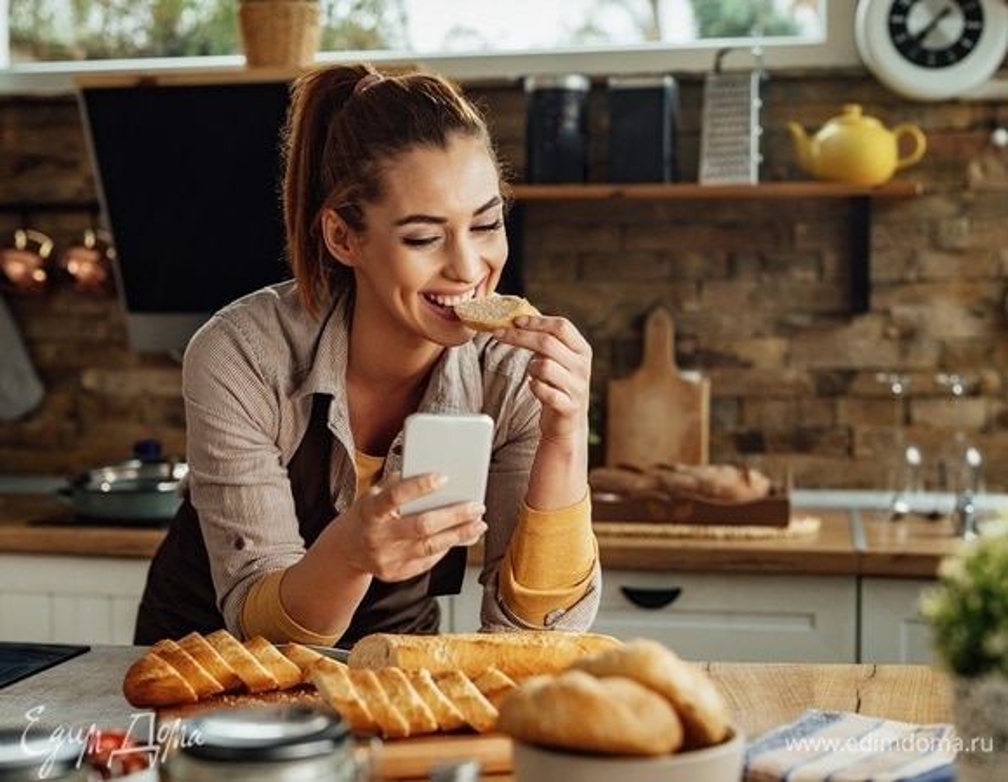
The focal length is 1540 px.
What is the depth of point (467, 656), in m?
1.662
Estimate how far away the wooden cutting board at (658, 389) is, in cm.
376.0
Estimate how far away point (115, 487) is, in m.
3.467
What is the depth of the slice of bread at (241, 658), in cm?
166.8
